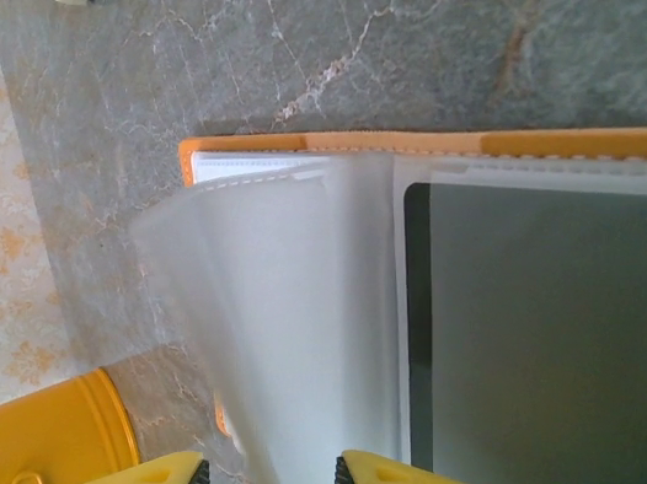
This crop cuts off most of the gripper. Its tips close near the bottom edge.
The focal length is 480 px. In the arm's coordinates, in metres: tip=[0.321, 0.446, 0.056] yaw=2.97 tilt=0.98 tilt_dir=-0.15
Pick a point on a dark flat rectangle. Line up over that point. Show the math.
Dark flat rectangle: at (535, 356)
Going straight down, the gripper lands at: (372, 418)
Offset right in the picture ≈ 0.027 m
Offset up in the picture ≈ 0.030 m
Picture right, in the arm's axes = (cos(yaw), sin(yaw)) = (cos(2.97), sin(2.97)) = (-0.985, 0.171)
Picture up, in the arm's axes = (-sin(yaw), cos(yaw)) = (-0.171, -0.985)
Move = offset right · picture right + offset up · picture up = 0.027 · (-0.985, 0.171) + 0.030 · (-0.171, -0.985) = (-0.032, -0.025) m
Goal = tip + move = (0.321, 0.446) + (-0.032, -0.025) = (0.289, 0.421) m
Length of the move = √((-0.032)² + (-0.025)²) = 0.041 m
Lined up before moving (within 0.02 m)? 0.041 ≥ 0.02, so no
